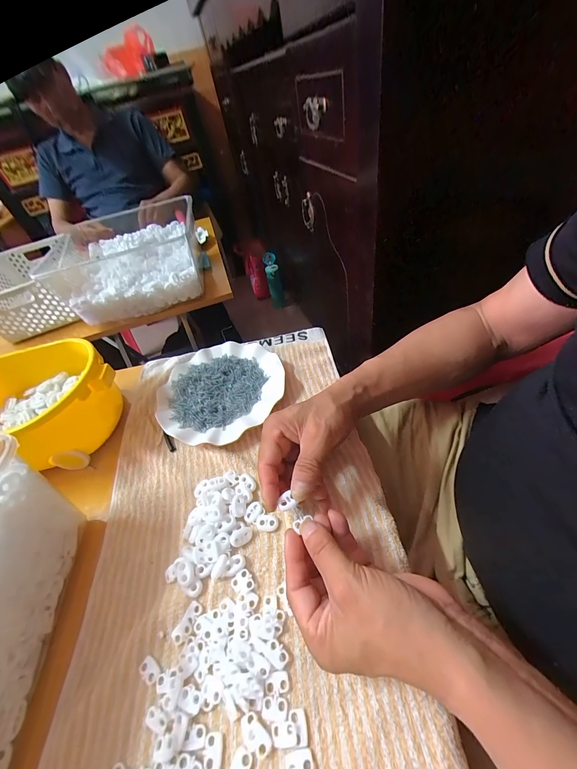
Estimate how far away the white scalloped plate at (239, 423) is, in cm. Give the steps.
Edges: (157, 392), (284, 392)
Real span ≈ 18.8 cm
Apparent span = 284 - 157 = 127 px
Focal length ≈ 290 px
Depth = focal length * real span / apparent span = 290 * 18.8 / 127 = 42.9 cm
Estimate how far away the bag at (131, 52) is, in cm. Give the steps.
Edges: (107, 73), (149, 34)
Real span ≈ 23.6 cm
Apparent span = sqrt((149 - 107)^2 + (73 - 34)^2) = 57 px
Depth = focal length * real span / apparent span = 290 * 23.6 / 57 = 120.1 cm
